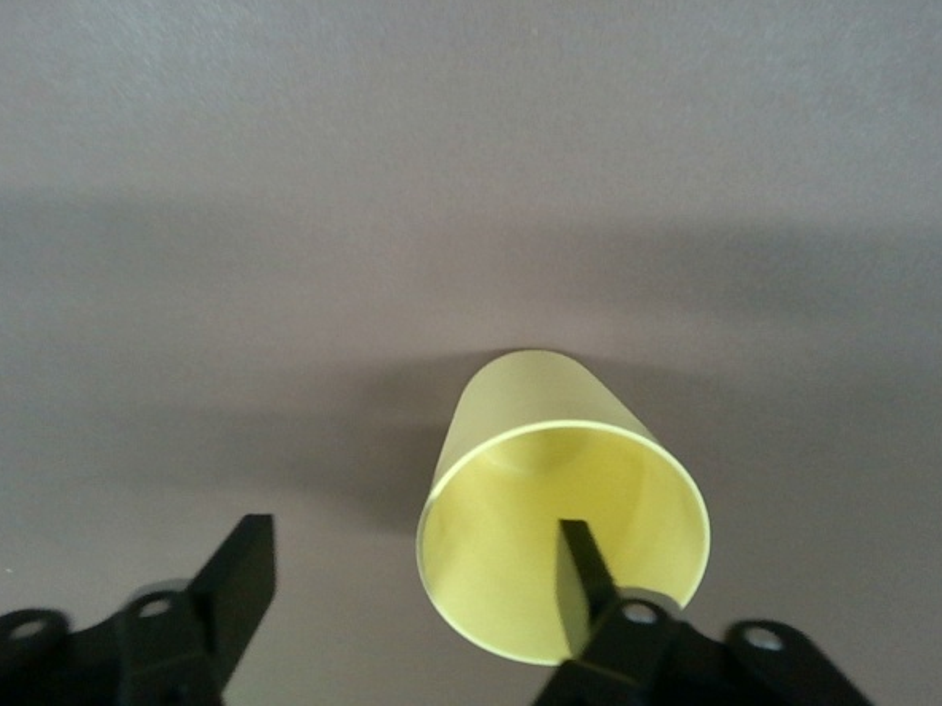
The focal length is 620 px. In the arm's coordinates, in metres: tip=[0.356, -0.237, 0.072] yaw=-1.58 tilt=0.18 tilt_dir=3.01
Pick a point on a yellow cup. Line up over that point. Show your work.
Yellow cup: at (541, 447)
Going straight down, the gripper lands at: (415, 564)
Error right in the picture ≈ 0.043 m
Error up in the picture ≈ -0.005 m (as if seen from straight overhead; perspective puts the point's pixel above the landing spot)
Picture right, in the arm's axes = (cos(yaw), sin(yaw)) = (cos(-1.58), sin(-1.58)) = (-0.009, -1.000)
Picture up, in the arm's axes = (-sin(yaw), cos(yaw)) = (1.000, -0.009)
Move = error right · picture right + error up · picture up = 0.043 · (-0.009, -1.000) + (-0.005) · (1.000, -0.009) = (-0.005, -0.043) m
Target = tip + move = (0.356, -0.237) + (-0.005, -0.043) = (0.351, -0.280) m
Distance to move = √((-0.005)² + (-0.043)²) = 0.043 m
Lined up before moving (within 0.02 m)? 0.043 ≥ 0.02, so no
